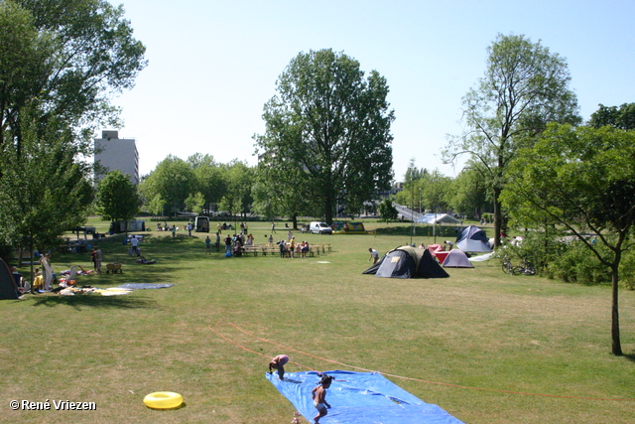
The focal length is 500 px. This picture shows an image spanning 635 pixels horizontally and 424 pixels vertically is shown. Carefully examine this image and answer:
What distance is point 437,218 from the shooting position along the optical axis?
53125 millimetres

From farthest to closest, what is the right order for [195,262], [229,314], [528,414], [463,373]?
1. [195,262]
2. [229,314]
3. [463,373]
4. [528,414]

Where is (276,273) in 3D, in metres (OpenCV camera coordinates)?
(-2.11, 3.15, 25.73)

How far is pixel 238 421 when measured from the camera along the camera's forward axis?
7469 mm

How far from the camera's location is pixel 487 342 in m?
12.4

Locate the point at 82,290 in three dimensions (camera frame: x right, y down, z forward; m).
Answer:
(-8.65, 2.89, 18.55)

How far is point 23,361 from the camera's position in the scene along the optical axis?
9.98m

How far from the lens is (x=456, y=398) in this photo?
864cm

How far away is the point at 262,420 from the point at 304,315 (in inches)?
305

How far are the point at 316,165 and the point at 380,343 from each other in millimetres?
54348

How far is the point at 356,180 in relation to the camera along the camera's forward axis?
215 ft

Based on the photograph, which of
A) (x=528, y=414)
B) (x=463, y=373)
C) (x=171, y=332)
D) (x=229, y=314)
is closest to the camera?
(x=528, y=414)

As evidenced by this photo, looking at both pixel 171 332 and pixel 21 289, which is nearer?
pixel 171 332

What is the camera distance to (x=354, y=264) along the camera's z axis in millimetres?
30250

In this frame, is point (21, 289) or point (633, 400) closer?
point (633, 400)

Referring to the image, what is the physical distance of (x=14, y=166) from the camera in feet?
58.5

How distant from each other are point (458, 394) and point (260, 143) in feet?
194

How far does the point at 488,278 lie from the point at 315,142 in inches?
1760

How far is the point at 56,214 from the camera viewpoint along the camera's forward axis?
18109mm

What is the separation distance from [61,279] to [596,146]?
64.4 feet

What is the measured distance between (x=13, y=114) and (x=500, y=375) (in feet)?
110

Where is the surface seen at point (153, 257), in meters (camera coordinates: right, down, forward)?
(-11.02, 3.06, 33.78)
